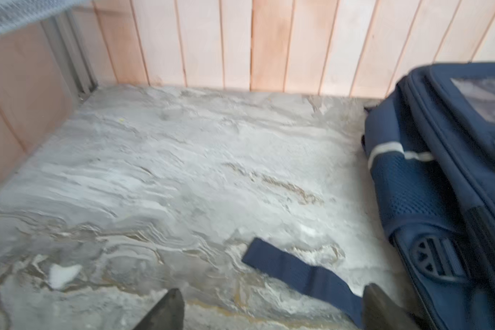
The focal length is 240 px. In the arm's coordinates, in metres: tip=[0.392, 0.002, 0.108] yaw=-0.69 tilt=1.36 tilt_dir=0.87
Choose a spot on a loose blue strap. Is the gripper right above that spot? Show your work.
Loose blue strap: pixel (302, 275)
Where the gripper would land: below the image
Gap right in the image ≈ 0.032 m
Gap up in the image ≈ 0.055 m
Image right, in the arm's axes = (cos(yaw), sin(yaw)) = (cos(-0.69), sin(-0.69)) = (0.771, -0.637)
Image up, in the arm's axes = (-sin(yaw), cos(yaw)) = (0.637, 0.771)
Move = gap right × image right + gap up × image up = 0.032 × (0.771, -0.637) + 0.055 × (0.637, 0.771) = (0.060, 0.022) m
Target = tip + move = (0.392, 0.002) + (0.060, 0.022) = (0.452, 0.024) m
Distance to move = √(0.060² + 0.022²) = 0.064 m
Lined up (within 0.02 m)? 0.064 ≥ 0.02, so no
